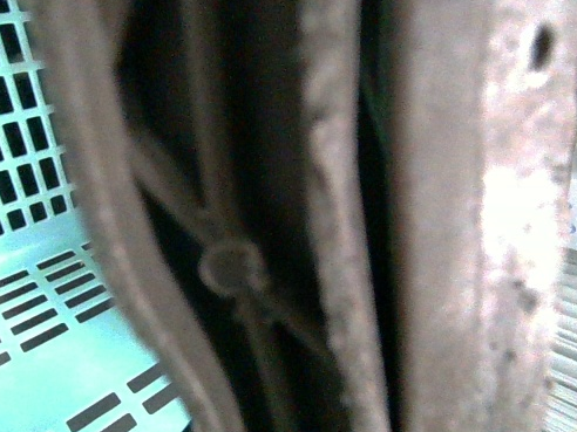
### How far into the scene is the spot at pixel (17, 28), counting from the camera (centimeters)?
14.1

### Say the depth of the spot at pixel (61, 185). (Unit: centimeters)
16.6

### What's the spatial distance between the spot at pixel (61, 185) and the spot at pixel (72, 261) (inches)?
1.1

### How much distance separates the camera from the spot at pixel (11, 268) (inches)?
6.4

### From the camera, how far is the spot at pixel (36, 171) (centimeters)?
15.9

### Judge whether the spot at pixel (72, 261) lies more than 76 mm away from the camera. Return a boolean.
True

